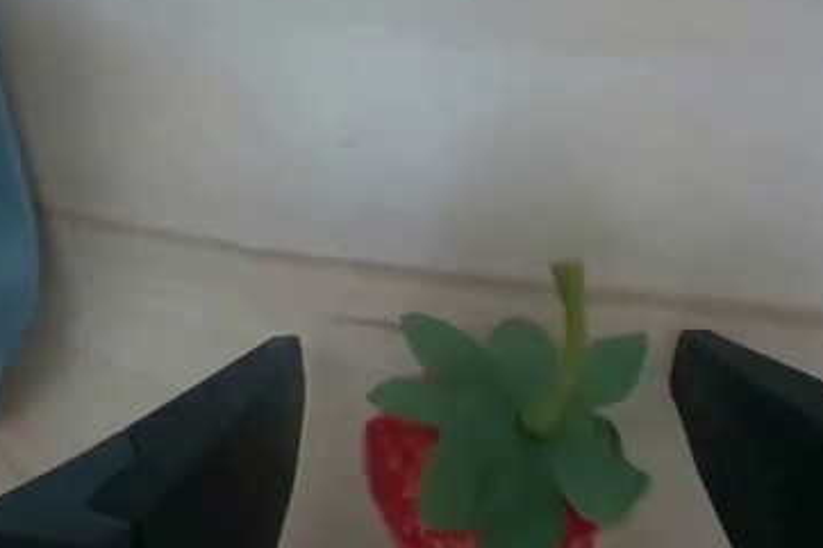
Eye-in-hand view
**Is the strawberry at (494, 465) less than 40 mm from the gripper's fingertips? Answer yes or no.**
Yes.

